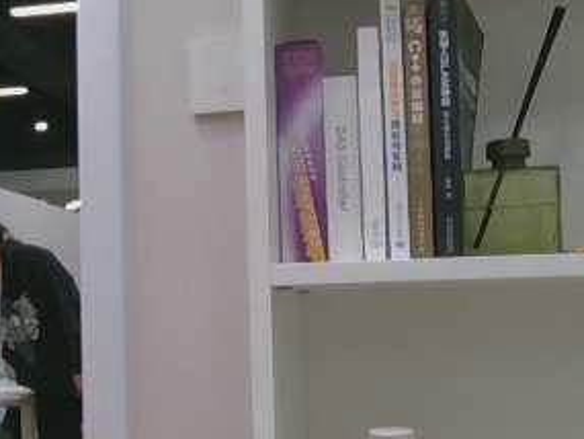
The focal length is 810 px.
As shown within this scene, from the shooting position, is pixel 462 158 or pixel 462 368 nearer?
pixel 462 158

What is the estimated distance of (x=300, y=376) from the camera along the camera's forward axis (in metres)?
0.820

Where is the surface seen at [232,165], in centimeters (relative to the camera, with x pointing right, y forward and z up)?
(-6.9, 93.1, 6.1)

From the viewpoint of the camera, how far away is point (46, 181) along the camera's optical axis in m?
6.411

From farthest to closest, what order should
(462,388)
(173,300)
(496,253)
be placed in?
1. (173,300)
2. (462,388)
3. (496,253)

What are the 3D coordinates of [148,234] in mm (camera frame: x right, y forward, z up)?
(-167, 936, -19)

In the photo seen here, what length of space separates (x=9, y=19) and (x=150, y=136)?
19.829ft

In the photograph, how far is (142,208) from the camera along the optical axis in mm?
940

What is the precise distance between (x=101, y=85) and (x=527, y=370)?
57.8 cm

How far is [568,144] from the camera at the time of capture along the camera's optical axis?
881 millimetres

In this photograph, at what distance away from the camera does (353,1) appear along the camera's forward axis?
0.924 m

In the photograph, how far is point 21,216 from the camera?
6.051 meters

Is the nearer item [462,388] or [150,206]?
[462,388]

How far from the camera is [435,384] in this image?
867mm

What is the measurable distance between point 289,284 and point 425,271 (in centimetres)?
11.1

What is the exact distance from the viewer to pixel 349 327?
2.901 feet

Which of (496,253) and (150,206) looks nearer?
(496,253)

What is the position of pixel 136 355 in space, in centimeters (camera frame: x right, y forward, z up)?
(-18.2, 92.4, -15.8)

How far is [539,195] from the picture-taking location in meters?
0.749

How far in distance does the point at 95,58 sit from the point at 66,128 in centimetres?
568.9

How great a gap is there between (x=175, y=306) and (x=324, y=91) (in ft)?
1.078

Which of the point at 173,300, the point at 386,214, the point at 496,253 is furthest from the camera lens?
the point at 173,300

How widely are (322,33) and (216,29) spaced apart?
0.125 meters
